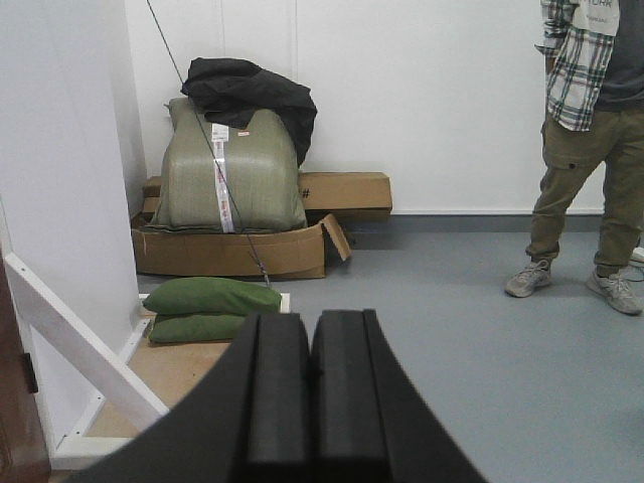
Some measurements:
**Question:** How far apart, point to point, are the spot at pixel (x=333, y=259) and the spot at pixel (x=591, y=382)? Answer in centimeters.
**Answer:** About 120.1 cm, straight-line.

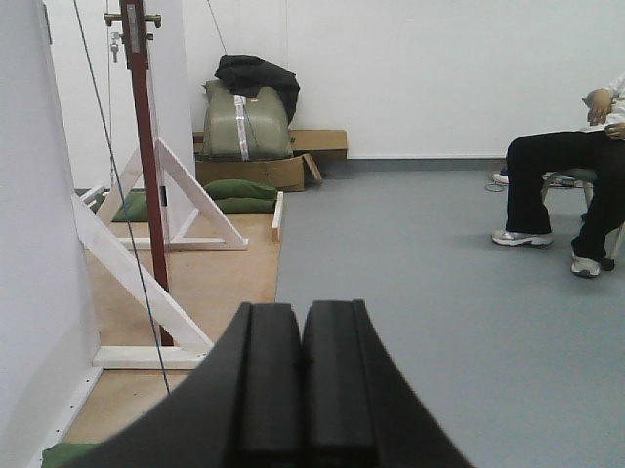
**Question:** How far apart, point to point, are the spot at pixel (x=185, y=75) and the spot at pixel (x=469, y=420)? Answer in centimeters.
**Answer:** About 225.6 cm, straight-line.

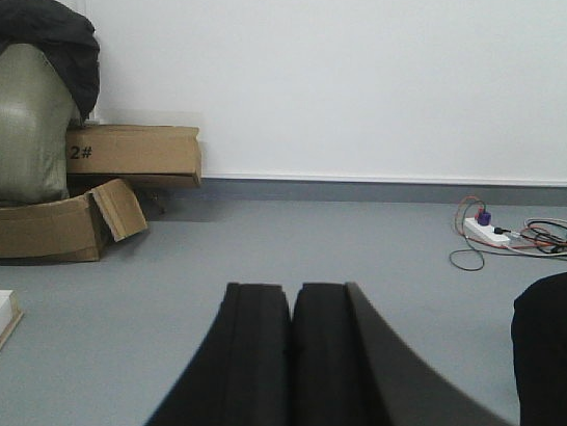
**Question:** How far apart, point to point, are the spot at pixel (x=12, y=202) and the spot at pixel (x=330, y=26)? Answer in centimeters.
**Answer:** About 136.8 cm, straight-line.

